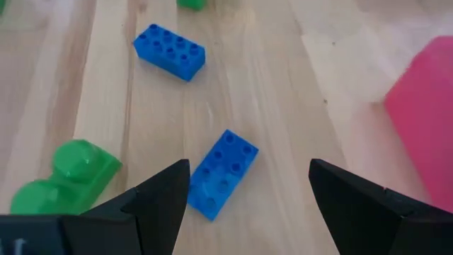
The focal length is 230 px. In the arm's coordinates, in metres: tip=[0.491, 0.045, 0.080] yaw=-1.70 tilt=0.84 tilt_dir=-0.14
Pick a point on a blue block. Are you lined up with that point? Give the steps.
Blue block: at (223, 173)
Spot straight below the gripper: (239, 199)
Gap right in the picture ~ -0.013 m
Gap up in the picture ~ 0.013 m
Picture right, in the arm's axes = (cos(yaw), sin(yaw)) = (cos(-1.70), sin(-1.70)) = (-0.129, -0.992)
Picture up, in the arm's axes = (-sin(yaw), cos(yaw)) = (0.992, -0.129)
Move = gap right * picture right + gap up * picture up = -0.013 * (-0.129, -0.992) + 0.013 * (0.992, -0.129) = (0.015, 0.011) m
Goal = tip + move = (0.491, 0.045) + (0.015, 0.011) = (0.506, 0.056) m
Distance to move = sqrt(0.015**2 + 0.011**2) = 0.019 m
Lined up (within 0.02 m)? 0.019 < 0.02, so yes
